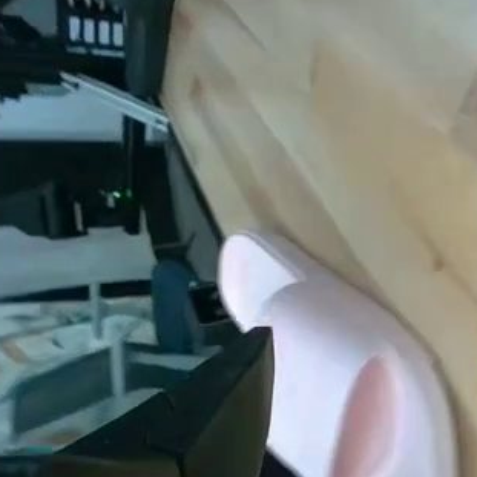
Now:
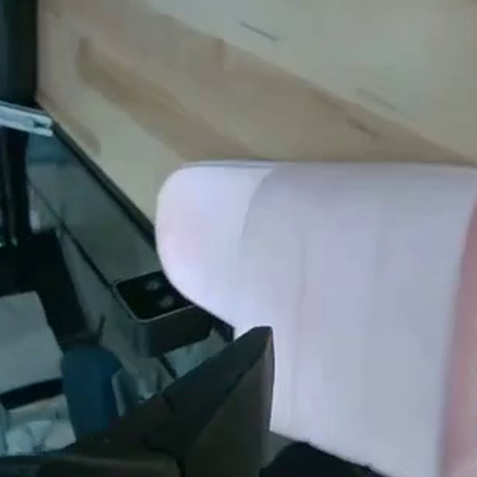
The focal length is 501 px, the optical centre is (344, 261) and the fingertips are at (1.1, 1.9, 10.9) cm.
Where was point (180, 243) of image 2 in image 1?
[231, 285]
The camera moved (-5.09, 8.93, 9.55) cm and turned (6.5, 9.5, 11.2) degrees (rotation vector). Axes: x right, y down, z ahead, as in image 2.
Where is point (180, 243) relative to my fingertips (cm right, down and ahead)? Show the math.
In image 1: (231, 285)
Lens distortion: small
Corrected for the turn = (231, 285) rotated by (-6.5, -9.5, -11.2) degrees = (151, 377)
Shift in y = 377 - 243 = 134 px
Pixels from centre = 377 - 261 = 116 px
Depth = (focal length * move down - pixels from centre * move ahead) / shift = (501 * 8.93 - 116 * 9.55) / 134 = (4473.93 - 1107.8) / 134 = 3366.13 / 134 = 25.1 cm
Right of the camera = (x - centre x) * depth / focal length = (180 - 344) * 25.1 / 501 = -8.2 cm
Down from the camera = (y - centre y) * depth / focal length = (243 - 261) * 25.1 / 501 = -0.9 cm
From the fingertips = (right, down, depth) - fingertips = (-8.2, -0.9, 25.1) - (1.1, 1.9, 10.9) = (-9.3, -2.8, 14.2) cm
If I closed now, would that point be between the fingertips? no
